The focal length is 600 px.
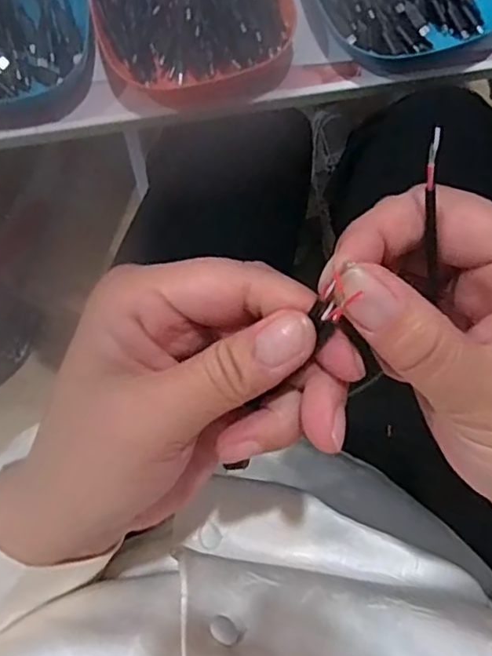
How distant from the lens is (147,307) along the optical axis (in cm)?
18.5

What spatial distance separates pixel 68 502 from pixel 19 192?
0.77 metres

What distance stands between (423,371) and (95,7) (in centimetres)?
37.8

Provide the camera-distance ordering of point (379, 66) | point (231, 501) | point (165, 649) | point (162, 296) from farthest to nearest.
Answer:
point (379, 66), point (231, 501), point (165, 649), point (162, 296)

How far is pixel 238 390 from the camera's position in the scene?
7.12 inches

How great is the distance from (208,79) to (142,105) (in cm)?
5.2

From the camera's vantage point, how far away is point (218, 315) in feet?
0.61

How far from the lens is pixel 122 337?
0.18 metres

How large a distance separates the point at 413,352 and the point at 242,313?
0.174 ft

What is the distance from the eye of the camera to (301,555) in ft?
0.94

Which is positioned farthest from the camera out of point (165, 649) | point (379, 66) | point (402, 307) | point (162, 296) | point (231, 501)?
point (379, 66)

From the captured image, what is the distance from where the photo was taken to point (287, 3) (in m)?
0.41

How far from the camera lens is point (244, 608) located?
0.23 m

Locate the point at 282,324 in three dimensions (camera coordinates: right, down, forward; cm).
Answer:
(1.1, -0.1, 17.9)

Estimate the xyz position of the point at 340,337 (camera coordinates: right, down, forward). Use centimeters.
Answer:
(2.8, 0.2, 17.9)

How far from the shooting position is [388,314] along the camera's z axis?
164mm

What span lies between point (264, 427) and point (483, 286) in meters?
0.08

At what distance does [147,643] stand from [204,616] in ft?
0.07

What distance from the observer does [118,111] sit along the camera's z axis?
16.68 inches

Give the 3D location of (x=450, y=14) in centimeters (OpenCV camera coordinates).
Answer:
(15.0, -22.9, 41.4)

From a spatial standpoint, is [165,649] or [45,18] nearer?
[165,649]

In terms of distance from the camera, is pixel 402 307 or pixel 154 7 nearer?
pixel 402 307
